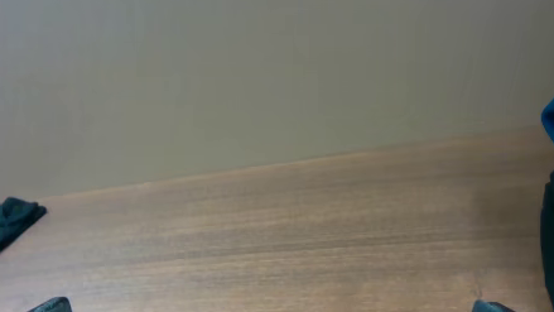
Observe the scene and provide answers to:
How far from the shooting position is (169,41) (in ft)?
1.93

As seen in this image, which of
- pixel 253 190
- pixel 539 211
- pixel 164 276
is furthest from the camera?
pixel 253 190

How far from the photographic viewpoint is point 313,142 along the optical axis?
2.054 feet

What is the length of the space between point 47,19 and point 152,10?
16.4 centimetres

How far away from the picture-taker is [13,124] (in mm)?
700

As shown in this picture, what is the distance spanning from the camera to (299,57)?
569mm

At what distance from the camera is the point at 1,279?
52.4 cm

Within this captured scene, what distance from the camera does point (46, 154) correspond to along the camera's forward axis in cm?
72.0

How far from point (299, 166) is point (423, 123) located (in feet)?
0.62

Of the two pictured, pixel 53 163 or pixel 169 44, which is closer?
pixel 169 44

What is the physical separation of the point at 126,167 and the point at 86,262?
0.22 m

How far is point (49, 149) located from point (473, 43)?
0.69 meters

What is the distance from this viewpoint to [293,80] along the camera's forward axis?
0.59m

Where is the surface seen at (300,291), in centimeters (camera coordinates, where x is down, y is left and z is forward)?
(12.6, -2.2, 37.6)

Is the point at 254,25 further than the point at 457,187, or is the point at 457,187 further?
the point at 254,25

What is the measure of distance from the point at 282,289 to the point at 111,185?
46.3cm

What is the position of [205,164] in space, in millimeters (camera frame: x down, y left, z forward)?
(15, 118, 675)

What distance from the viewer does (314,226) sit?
1.534 ft

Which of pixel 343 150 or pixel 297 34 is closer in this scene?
pixel 297 34

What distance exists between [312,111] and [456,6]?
0.751 ft

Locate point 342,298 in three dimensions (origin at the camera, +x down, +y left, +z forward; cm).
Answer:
(12.5, -5.8, 35.4)

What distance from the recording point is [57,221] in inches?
25.53

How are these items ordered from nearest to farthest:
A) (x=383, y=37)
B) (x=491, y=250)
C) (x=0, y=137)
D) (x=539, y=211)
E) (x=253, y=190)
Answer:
1. (x=491, y=250)
2. (x=539, y=211)
3. (x=383, y=37)
4. (x=253, y=190)
5. (x=0, y=137)
